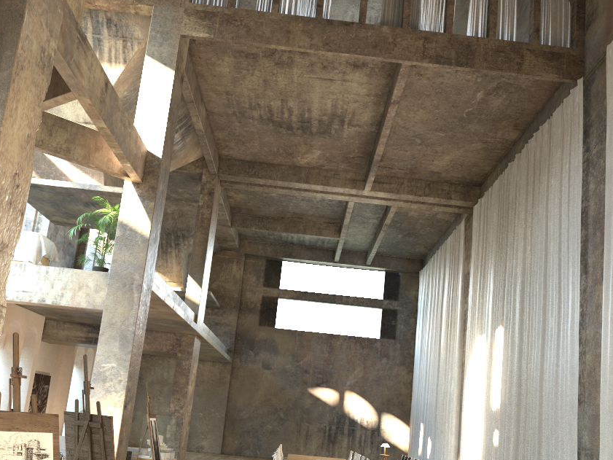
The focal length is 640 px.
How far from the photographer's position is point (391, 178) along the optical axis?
65.9ft

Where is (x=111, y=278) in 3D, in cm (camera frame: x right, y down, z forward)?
(-350, 87, 1159)

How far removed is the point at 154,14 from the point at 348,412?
19054 mm

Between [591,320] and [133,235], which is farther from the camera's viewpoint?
[133,235]

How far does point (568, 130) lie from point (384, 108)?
4597 mm

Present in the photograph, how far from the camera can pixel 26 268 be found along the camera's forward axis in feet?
39.4

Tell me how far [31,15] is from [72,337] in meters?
14.7

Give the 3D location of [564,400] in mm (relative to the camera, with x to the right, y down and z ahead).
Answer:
(4680, 3078, 11201)

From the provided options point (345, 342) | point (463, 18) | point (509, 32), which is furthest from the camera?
point (345, 342)

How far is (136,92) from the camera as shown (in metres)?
14.9

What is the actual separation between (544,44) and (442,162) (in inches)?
219

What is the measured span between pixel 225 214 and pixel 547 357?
14.1 metres

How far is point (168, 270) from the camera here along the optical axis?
83.8 feet

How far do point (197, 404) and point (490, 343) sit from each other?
588 inches

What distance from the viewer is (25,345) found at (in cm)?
1750

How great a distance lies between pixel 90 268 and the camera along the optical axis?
22.2m

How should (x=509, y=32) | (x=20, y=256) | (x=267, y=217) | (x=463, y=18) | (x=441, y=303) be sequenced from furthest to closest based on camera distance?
(x=267, y=217) > (x=441, y=303) > (x=463, y=18) > (x=509, y=32) > (x=20, y=256)

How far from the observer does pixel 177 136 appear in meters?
17.8

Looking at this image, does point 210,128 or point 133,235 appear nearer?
point 133,235

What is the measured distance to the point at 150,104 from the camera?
41.3ft

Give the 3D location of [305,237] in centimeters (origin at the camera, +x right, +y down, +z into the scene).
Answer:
(-6, 33, 2742)

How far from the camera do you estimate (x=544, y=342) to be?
1260 cm

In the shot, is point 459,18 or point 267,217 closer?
point 459,18
